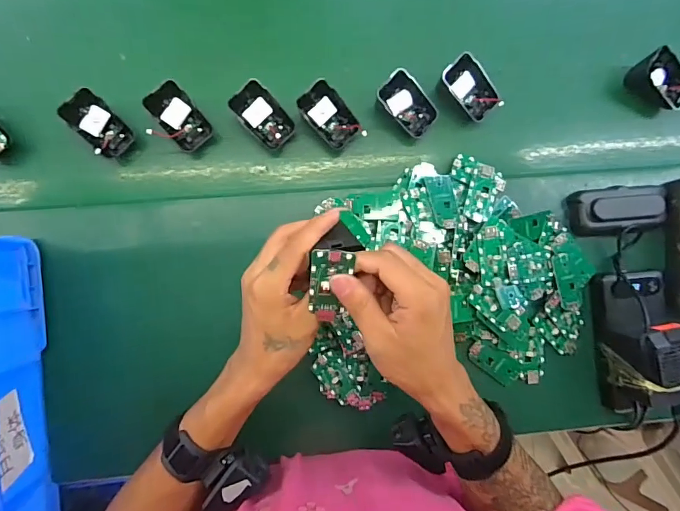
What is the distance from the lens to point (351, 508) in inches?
12.86

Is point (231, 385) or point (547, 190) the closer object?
point (231, 385)

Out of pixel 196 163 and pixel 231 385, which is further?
pixel 196 163

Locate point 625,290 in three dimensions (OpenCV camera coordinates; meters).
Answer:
(0.314, 0.039, 0.467)

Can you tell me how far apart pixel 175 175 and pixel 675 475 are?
3.204 ft

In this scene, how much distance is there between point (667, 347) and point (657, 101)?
29.1 cm

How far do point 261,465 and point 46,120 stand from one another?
46.8cm

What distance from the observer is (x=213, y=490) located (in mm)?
367

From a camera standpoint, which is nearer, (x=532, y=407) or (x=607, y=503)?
(x=532, y=407)

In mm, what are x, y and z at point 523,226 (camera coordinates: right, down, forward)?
(206, -33, 476)

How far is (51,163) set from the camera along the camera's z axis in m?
0.483

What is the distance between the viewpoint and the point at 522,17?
58.7 cm

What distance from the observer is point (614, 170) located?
50.5cm

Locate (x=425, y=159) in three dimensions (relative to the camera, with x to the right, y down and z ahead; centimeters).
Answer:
(9.8, -10.9, 48.6)

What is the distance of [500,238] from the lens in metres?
0.460

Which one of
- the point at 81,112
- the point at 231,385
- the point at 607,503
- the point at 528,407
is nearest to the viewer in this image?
the point at 231,385

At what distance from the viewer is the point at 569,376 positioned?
0.500 meters

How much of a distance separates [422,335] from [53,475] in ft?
1.420

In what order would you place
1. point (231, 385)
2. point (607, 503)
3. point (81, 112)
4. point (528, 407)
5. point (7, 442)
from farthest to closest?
1. point (607, 503)
2. point (528, 407)
3. point (81, 112)
4. point (7, 442)
5. point (231, 385)

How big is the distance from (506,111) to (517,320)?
0.343 metres

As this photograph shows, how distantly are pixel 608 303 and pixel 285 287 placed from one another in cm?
37.4

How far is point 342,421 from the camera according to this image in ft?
1.763

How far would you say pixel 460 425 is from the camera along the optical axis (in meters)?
0.334
